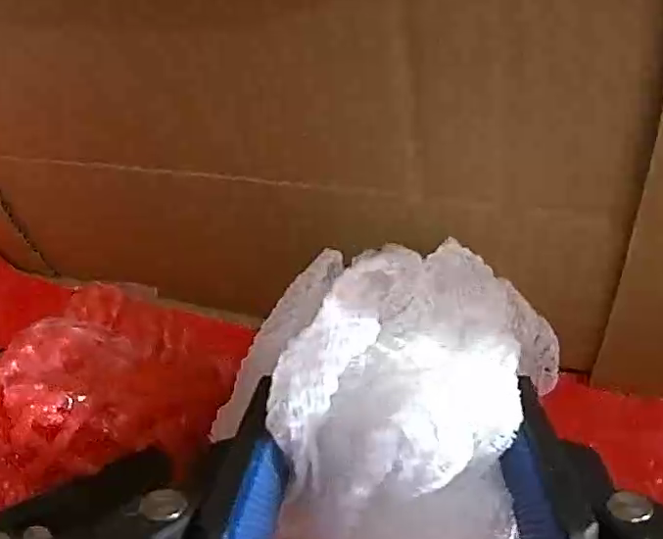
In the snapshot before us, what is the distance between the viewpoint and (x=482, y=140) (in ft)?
0.373

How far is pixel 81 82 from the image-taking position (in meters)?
0.138

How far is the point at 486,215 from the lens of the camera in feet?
0.426

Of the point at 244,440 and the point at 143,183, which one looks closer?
the point at 244,440

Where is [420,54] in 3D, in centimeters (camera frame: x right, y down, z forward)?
(1.6, -3.9, 10.3)

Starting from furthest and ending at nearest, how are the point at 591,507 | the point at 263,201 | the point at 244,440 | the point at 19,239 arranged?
1. the point at 19,239
2. the point at 263,201
3. the point at 244,440
4. the point at 591,507

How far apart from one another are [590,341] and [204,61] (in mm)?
123

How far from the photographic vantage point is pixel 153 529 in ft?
0.242

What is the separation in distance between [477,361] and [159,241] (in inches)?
4.59

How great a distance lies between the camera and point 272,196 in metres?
0.149

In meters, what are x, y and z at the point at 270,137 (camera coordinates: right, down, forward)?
(-0.014, -0.030, 0.133)

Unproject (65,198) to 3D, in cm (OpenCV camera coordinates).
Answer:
(-8.9, -2.2, 18.4)

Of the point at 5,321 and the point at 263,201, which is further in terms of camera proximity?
the point at 5,321

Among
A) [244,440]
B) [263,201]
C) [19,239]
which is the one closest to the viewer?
[244,440]

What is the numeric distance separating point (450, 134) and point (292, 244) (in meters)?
0.062

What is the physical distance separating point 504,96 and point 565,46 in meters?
0.016

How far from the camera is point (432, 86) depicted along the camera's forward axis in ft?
0.353

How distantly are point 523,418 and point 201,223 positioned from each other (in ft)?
0.351

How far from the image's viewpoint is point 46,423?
134 mm

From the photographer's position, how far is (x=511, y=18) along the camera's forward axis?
0.297 feet

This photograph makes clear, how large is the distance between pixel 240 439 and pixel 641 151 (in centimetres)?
9.1

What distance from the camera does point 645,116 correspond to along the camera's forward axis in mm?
96
